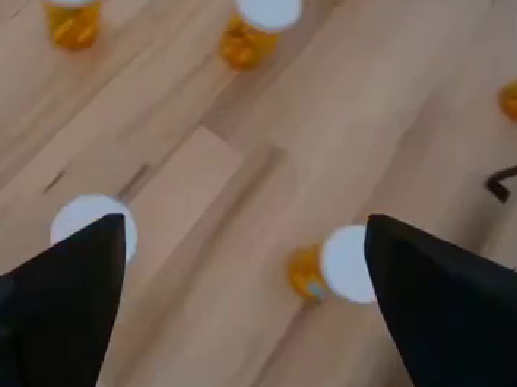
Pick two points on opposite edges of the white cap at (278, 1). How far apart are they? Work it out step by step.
Real size ≈ 4.6 cm
Endpoints: (237, 1), (301, 1)
Apparent size = 301 − 237 = 64 px
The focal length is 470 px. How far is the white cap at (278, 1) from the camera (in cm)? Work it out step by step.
Depth = focal length × real size ÷ apparent size = 470 × 4.6 ÷ 64 = 33.8 cm
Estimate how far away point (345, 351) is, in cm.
32.7
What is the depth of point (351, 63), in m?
0.403
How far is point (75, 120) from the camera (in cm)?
33.5
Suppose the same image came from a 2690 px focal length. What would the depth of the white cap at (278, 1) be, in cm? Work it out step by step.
Depth = focal length × real size ÷ apparent size = 2690 × 4.6 ÷ 64 = 193.3 cm
